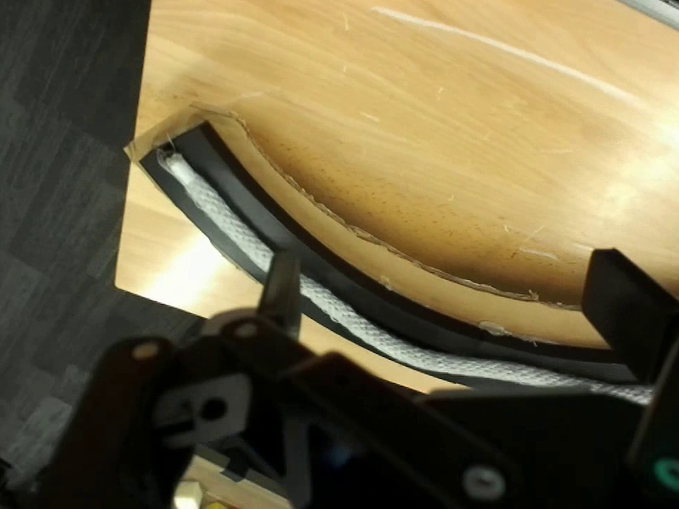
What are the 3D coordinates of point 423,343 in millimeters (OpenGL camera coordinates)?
(91, -97, -559)

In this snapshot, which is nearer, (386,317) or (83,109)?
(386,317)

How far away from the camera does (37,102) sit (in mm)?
1479

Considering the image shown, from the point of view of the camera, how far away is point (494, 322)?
1.826ft

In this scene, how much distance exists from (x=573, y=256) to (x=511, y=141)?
0.14 meters

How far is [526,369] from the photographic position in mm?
559

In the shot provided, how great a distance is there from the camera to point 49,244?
5.658 ft

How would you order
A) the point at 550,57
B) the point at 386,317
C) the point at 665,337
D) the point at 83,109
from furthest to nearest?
the point at 83,109, the point at 386,317, the point at 550,57, the point at 665,337

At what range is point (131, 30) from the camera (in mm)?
1314

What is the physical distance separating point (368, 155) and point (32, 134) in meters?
1.39

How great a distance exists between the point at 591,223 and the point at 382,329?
0.772 ft

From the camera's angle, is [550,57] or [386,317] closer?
[550,57]

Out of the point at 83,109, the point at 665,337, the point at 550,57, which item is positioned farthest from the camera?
the point at 83,109

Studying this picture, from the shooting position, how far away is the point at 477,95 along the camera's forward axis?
0.45 metres

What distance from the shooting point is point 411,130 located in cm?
48.0

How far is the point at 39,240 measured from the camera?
1.73m

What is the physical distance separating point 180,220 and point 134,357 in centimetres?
48.9

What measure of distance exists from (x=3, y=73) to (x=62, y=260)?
586 mm

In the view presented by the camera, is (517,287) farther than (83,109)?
No

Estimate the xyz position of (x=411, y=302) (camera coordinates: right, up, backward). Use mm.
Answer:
(76, -50, -536)

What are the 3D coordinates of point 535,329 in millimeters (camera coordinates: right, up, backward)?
(215, -82, -559)

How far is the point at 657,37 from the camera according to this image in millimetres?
401

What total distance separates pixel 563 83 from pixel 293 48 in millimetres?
235
